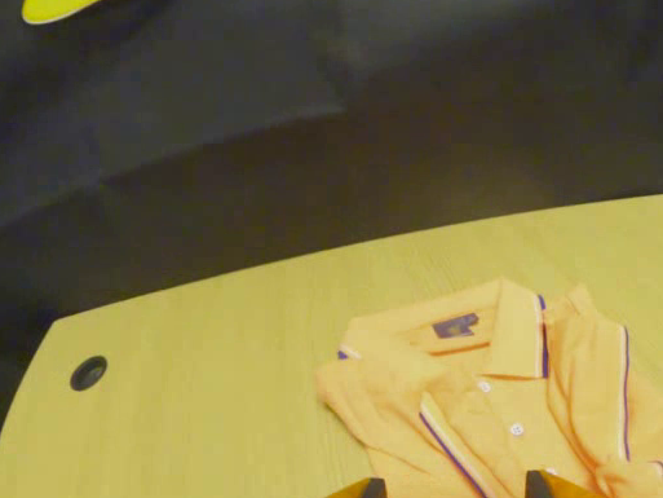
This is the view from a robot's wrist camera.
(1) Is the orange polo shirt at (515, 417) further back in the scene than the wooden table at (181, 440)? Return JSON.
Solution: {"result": false}
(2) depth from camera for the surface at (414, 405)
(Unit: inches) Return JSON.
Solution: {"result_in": 9.8}
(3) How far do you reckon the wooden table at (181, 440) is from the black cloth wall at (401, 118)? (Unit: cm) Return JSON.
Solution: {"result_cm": 42.4}
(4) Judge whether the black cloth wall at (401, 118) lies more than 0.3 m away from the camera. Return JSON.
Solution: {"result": true}
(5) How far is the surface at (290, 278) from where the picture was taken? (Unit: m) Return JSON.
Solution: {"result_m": 0.483}
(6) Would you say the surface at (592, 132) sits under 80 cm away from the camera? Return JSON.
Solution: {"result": true}
